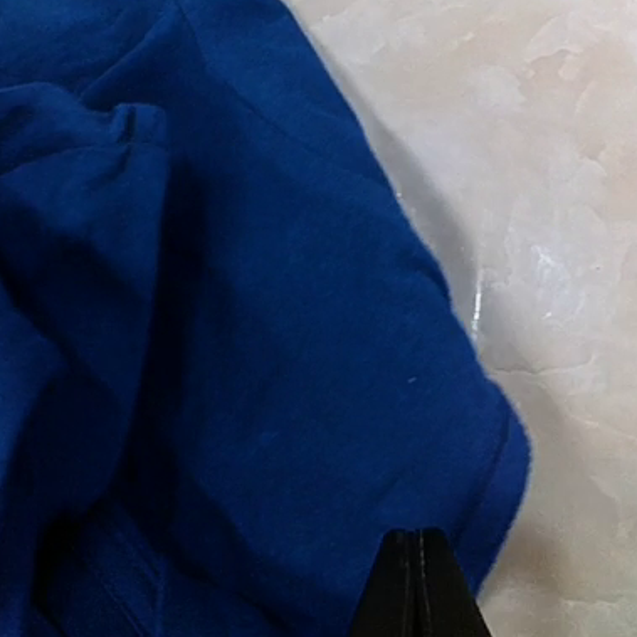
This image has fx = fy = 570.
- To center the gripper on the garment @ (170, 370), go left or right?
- left
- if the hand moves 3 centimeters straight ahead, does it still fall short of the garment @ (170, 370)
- yes
